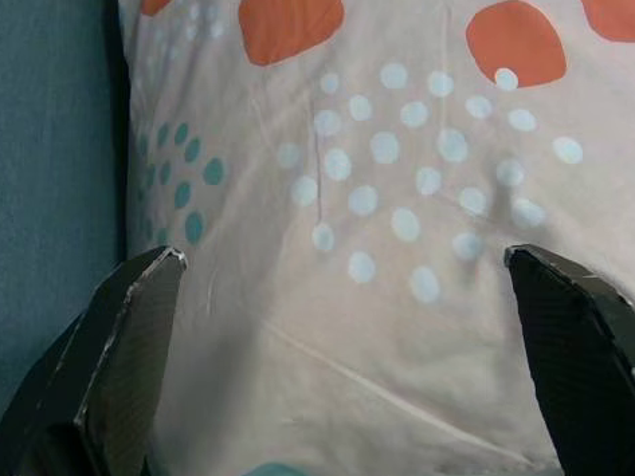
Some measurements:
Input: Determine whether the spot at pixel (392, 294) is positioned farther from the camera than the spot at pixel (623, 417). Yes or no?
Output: yes
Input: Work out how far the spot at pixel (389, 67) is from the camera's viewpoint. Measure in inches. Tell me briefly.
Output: Roughly 10.4 inches from the viewpoint.
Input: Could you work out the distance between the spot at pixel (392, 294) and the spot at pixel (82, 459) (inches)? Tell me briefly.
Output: About 7.0 inches.
